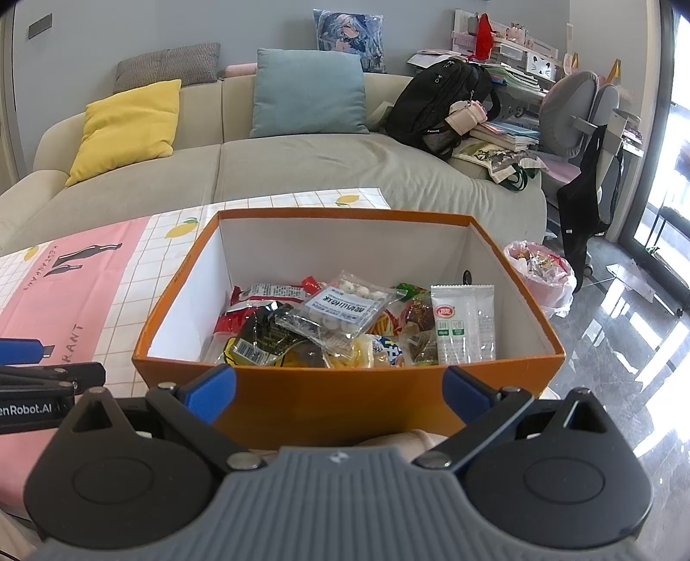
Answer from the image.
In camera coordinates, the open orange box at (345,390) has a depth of 18.6 centimetres.
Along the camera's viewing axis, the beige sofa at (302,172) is 77.2 centimetres out.
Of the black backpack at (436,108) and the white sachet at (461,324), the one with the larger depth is the black backpack.
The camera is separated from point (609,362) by 85.3 centimetres.
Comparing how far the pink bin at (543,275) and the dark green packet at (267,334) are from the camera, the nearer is the dark green packet.
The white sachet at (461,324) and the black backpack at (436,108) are 97.1 centimetres apart.
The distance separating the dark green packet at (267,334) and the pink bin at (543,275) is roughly 77.9 centimetres.
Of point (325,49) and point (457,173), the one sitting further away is point (325,49).
